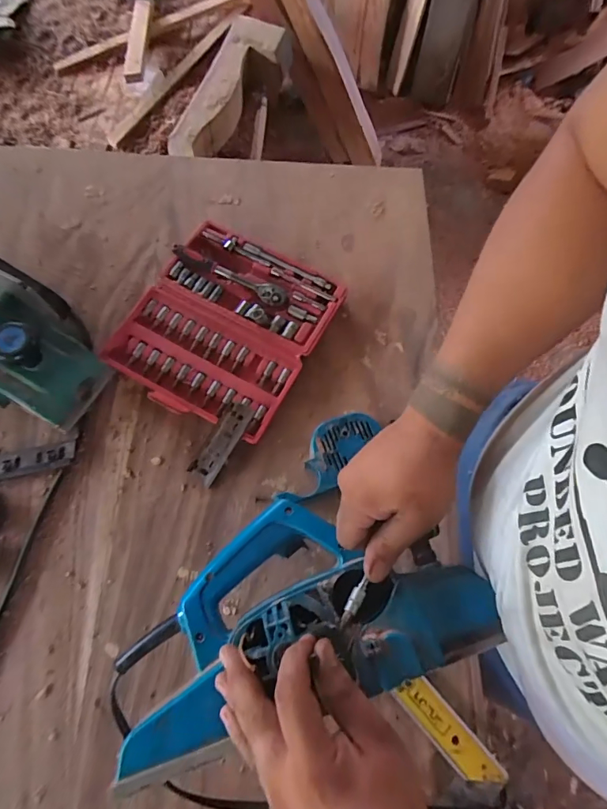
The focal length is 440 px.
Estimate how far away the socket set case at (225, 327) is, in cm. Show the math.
Endpoints: (267, 249), (170, 409)
Real span ≈ 25.7 cm
Span in pixels = √((267 − 170)² + (409 − 249)²) = 187 px
Depth = focal length × real span ÷ span in pixels = 440 × 25.7 ÷ 187 = 60.5 cm
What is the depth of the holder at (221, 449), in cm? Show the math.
Endpoints: (248, 400), (201, 477)
Real span ≈ 11.0 cm
Span in pixels = √((248 − 201)² + (477 − 400)²) = 90 px
Depth = focal length × real span ÷ span in pixels = 440 × 11.0 ÷ 90 = 53.8 cm
